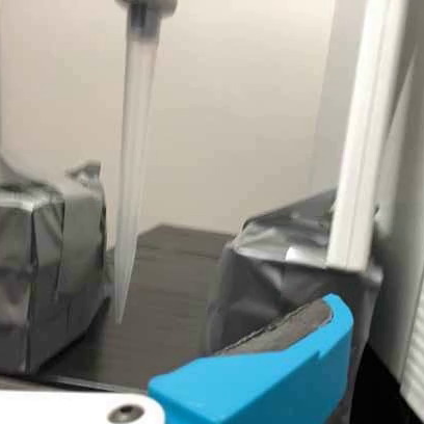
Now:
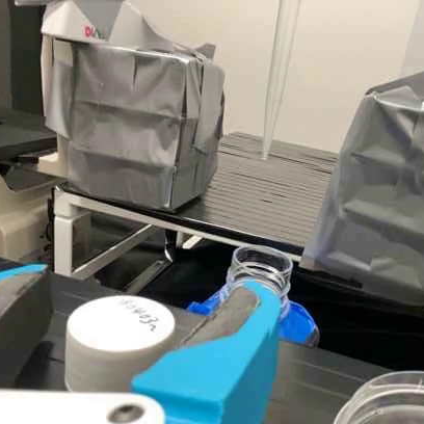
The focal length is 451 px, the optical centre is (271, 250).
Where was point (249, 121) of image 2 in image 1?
[174, 212]
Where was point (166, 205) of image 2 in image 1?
[22, 367]
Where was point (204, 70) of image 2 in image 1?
[66, 206]
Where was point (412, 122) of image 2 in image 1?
[279, 272]
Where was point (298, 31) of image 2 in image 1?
[215, 125]
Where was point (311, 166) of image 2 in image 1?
hidden
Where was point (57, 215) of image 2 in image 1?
out of view
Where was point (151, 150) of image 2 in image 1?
out of view
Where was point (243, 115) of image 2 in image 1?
[167, 207]
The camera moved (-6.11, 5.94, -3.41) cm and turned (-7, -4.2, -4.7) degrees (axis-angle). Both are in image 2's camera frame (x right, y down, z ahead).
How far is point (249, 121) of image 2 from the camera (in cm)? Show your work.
Same point in image 1: (174, 212)
Lens distortion: small
Corrected for the turn = (174, 212) rotated by (7, 4.2, 4.7) degrees = (212, 150)
Parallax in x = 212 - 249 = -37 px
Pixels from centre = 212 - 271 = -59 px
Depth = (focal length * move right - pixels from centre * move ahead) / parallax = (451 * (-6.11) - (-59) * (-3.41)) / (-37) = (-2755.61 - 201.19) / (-37) = -2956.8 / (-37) = 79.9 cm
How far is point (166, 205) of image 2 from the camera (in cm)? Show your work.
Same point in image 1: (22, 367)
Lens distortion: too large to triangulate
Depth ≈ 34.3 cm
